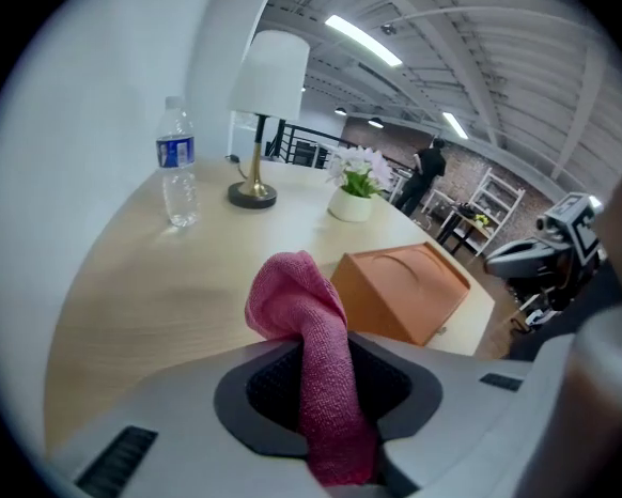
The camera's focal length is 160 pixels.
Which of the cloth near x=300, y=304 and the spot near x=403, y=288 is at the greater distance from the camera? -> spot near x=403, y=288
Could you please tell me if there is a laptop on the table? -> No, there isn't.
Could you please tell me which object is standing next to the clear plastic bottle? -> A table lamp with a white shade is standing next to the bottle.
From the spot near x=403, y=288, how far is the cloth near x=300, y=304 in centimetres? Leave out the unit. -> 16.0
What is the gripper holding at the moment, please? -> The gripper is holding a pink cloth.
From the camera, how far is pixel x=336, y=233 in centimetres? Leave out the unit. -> 39.6
